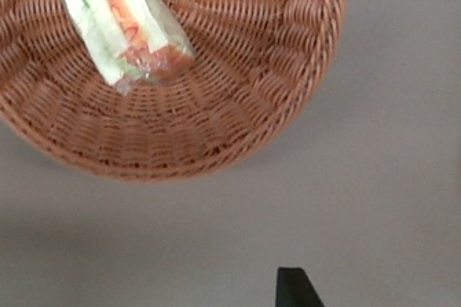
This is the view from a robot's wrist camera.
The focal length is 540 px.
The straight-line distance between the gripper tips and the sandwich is 0.217 m.
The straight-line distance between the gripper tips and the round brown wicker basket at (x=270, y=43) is 0.310 m.
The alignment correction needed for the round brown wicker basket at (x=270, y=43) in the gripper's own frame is 0.102 m right and 0.055 m up.
